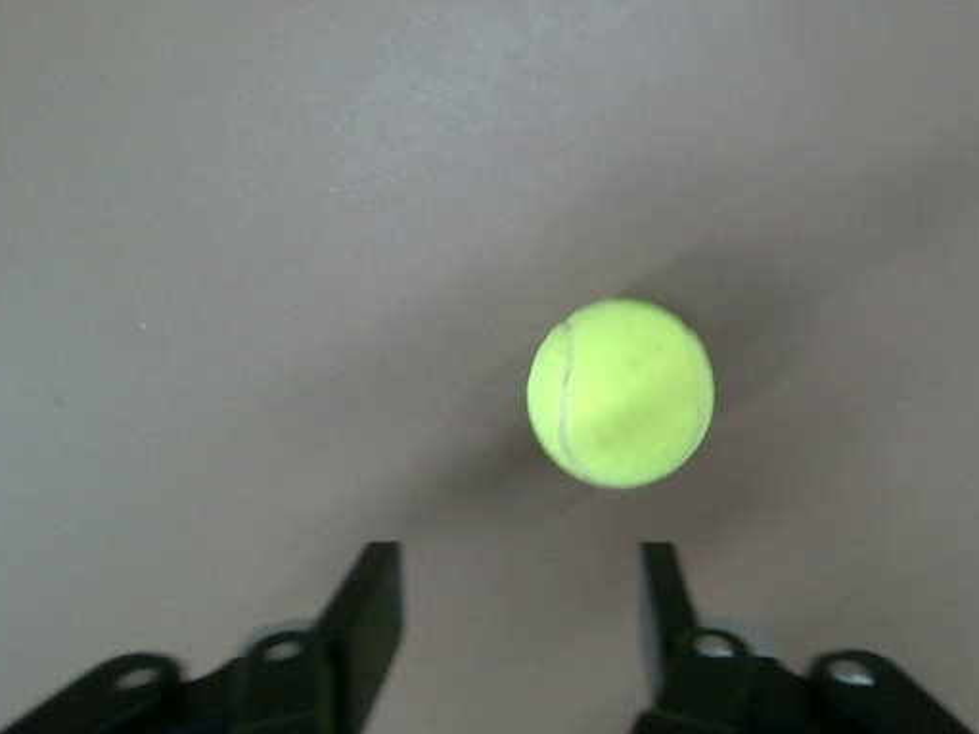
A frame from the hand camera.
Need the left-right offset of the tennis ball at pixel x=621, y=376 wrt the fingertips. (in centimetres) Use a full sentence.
To line the gripper up with the tennis ball at pixel x=621, y=376, it needs to move 3 centimetres right.

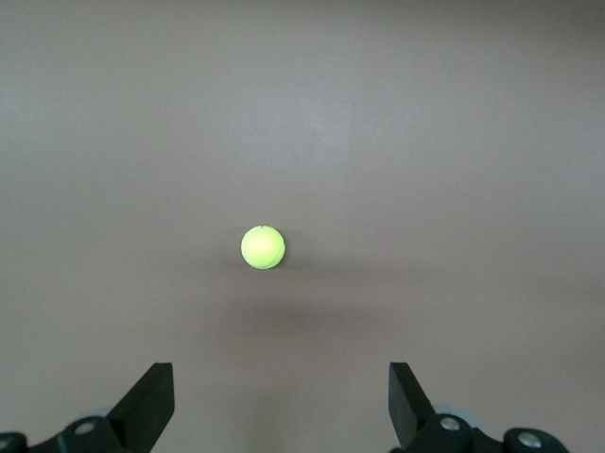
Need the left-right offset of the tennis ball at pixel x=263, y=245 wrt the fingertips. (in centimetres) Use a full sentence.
To line the gripper up with the tennis ball at pixel x=263, y=245, it needs to move 5 centimetres left.

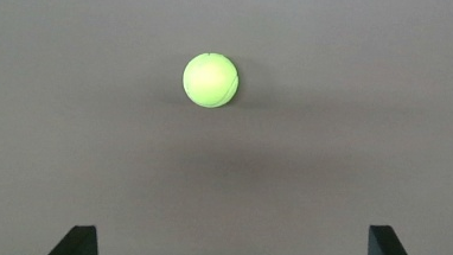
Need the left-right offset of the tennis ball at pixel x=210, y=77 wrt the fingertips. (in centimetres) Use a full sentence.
To line the gripper up with the tennis ball at pixel x=210, y=77, it needs to move 5 centimetres left.

